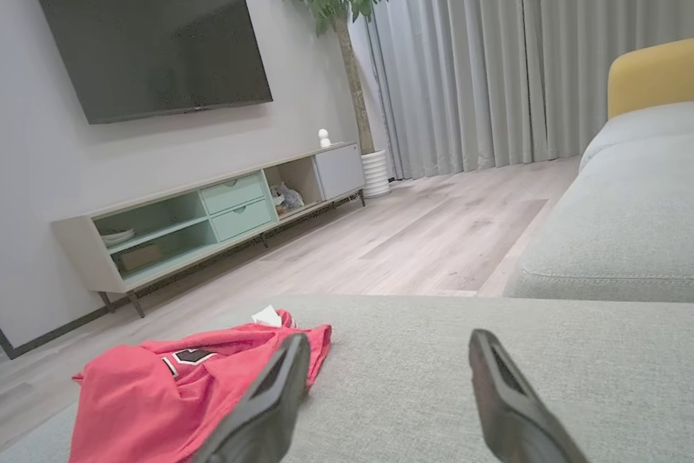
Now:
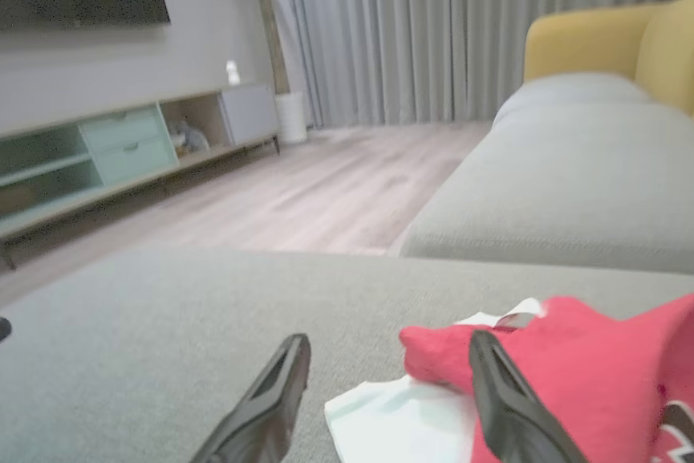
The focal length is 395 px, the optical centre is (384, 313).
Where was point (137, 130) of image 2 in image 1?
[245, 193]
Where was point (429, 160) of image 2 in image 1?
[512, 201]
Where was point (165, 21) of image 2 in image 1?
[268, 99]
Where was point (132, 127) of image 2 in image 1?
[241, 191]
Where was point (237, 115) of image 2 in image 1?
[328, 174]
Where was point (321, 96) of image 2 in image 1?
[401, 151]
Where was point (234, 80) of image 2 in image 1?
[325, 144]
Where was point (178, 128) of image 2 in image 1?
[278, 190]
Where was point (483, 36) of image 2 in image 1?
[560, 79]
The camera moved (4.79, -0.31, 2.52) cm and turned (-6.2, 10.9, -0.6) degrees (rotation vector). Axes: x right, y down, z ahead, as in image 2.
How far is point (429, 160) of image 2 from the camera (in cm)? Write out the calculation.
Match in image 1: (512, 201)
Lens distortion: small
Without the rotation = (512, 201) rotated by (6.2, -10.9, 0.6) degrees = (437, 160)
Disparity in x = 437 - 429 = 8 px, too small to triangulate
Estimated depth ~ 230.3 cm
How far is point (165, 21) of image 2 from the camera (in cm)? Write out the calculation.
Match in image 1: (268, 99)
Lens distortion: too large to triangulate
Estimated depth ~ 223.1 cm
